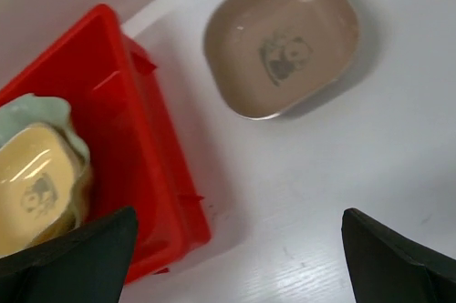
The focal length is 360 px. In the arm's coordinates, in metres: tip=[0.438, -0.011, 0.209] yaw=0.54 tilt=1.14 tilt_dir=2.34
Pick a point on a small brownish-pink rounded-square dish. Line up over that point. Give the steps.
Small brownish-pink rounded-square dish: pixel (283, 36)
Going straight down, the gripper lands at: (343, 233)
Gap right in the image ≈ -0.048 m
Gap up in the image ≈ 0.200 m
Image right, in the arm's axes = (cos(yaw), sin(yaw)) = (cos(0.54), sin(0.54)) = (0.858, 0.514)
Image up, in the arm's axes = (-sin(yaw), cos(yaw)) = (-0.514, 0.858)
Move = gap right × image right + gap up × image up = -0.048 × (0.858, 0.514) + 0.200 × (-0.514, 0.858) = (-0.144, 0.147) m
Target = tip + move = (0.438, -0.011) + (-0.144, 0.147) = (0.294, 0.136) m
Distance to move = √((-0.144)² + 0.147²) = 0.206 m
Already lined up (within 0.02 m)? 0.206 ≥ 0.02, so no
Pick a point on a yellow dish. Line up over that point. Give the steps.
Yellow dish: pixel (19, 202)
Going straight down, the gripper lands at: (343, 233)
Gap right in the image ≈ -0.394 m
Gap up in the image ≈ 0.044 m
Image right, in the arm's axes = (cos(yaw), sin(yaw)) = (cos(0.54), sin(0.54)) = (0.858, 0.514)
Image up, in the arm's axes = (-sin(yaw), cos(yaw)) = (-0.514, 0.858)
Move = gap right × image right + gap up × image up = -0.394 × (0.858, 0.514) + 0.044 × (-0.514, 0.858) = (-0.361, -0.165) m
Target = tip + move = (0.438, -0.011) + (-0.361, -0.165) = (0.077, -0.176) m
Distance to move = √((-0.361)² + (-0.165)²) = 0.397 m
Already lined up (within 0.02 m)? 0.397 ≥ 0.02, so no
